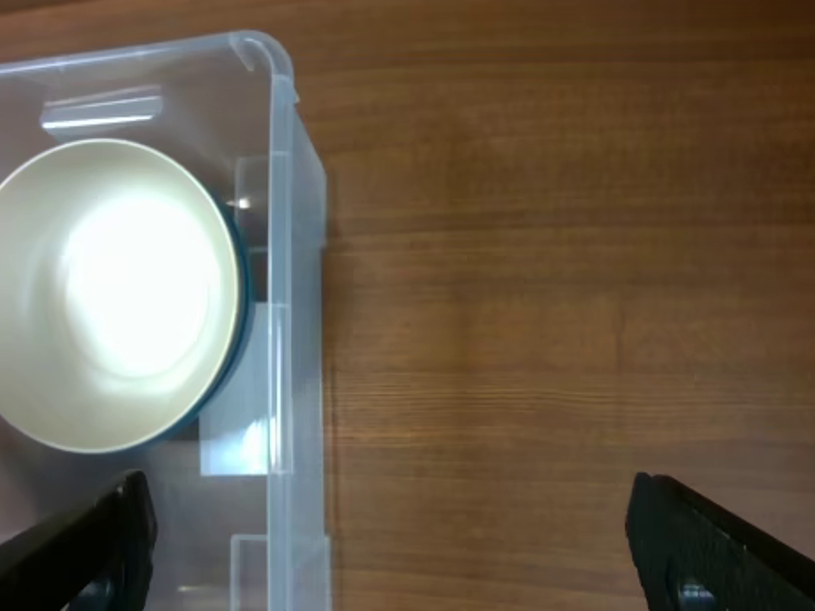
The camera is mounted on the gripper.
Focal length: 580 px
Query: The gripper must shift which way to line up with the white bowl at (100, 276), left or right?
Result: left
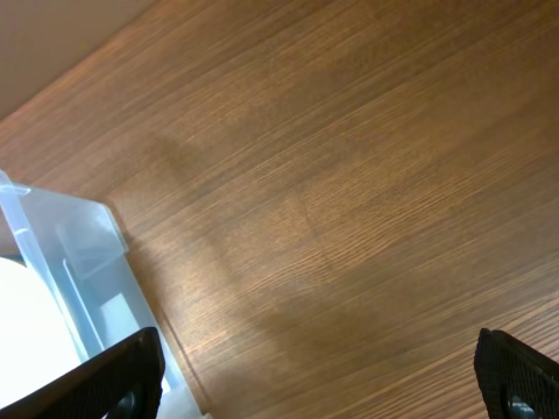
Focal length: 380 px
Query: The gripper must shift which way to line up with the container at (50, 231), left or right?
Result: left
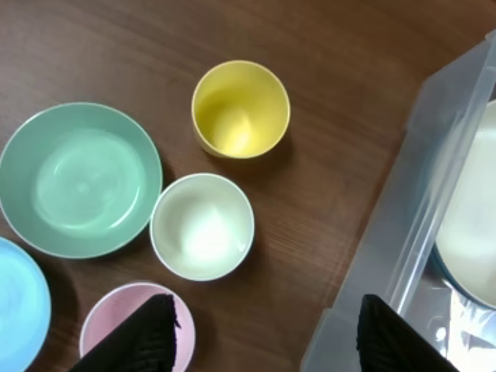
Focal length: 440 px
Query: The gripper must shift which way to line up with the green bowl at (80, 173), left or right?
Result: left
